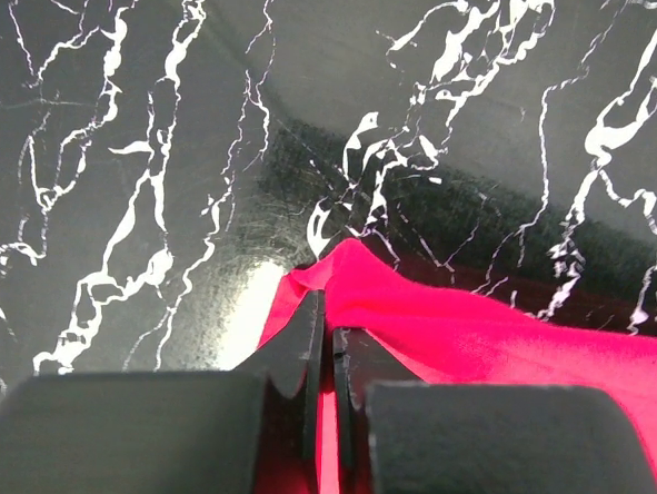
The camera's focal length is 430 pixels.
Quick one: depth of the spot at pixel (115, 341)?
9.5 in

At what distance from the camera does the spot at pixel (193, 137) appear?
9.0 in

Let me check the distance from the spot at pixel (597, 85) to the spot at pixel (207, 75).
7.8 in

